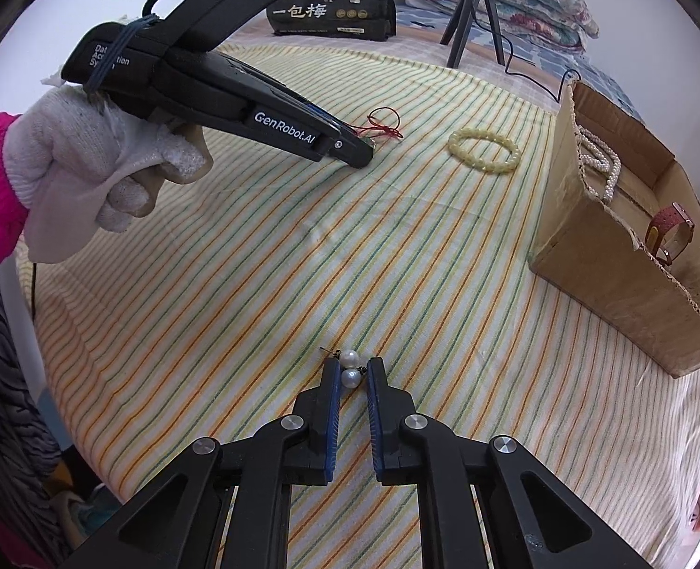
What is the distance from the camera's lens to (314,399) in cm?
8.9

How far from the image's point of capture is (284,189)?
0.17m

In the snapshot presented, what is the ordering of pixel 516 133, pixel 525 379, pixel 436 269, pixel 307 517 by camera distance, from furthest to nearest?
pixel 516 133, pixel 436 269, pixel 525 379, pixel 307 517

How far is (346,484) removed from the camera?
9.8cm

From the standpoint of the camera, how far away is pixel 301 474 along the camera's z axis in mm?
61

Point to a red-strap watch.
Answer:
(671,230)

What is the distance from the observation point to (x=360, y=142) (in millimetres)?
164

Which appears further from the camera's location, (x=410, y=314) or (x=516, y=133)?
(x=516, y=133)

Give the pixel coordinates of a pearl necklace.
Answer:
[599, 158]

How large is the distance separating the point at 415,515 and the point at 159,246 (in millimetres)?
204

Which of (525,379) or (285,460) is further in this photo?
(525,379)

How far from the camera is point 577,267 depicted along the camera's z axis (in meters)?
0.12

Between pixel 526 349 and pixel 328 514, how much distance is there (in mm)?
119

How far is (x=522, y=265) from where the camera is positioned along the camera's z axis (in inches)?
5.63

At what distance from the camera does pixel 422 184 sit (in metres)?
0.17

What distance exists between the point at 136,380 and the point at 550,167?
32.0 cm

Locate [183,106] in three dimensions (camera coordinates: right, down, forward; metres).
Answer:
(-0.055, -0.060, 0.071)

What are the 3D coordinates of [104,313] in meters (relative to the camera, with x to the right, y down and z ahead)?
(-0.157, 0.017, 0.135)

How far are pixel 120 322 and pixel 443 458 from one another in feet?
0.58
